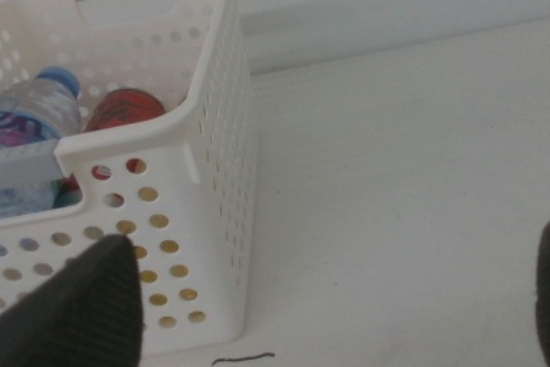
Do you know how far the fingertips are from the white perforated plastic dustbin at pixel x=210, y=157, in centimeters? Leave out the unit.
20.0
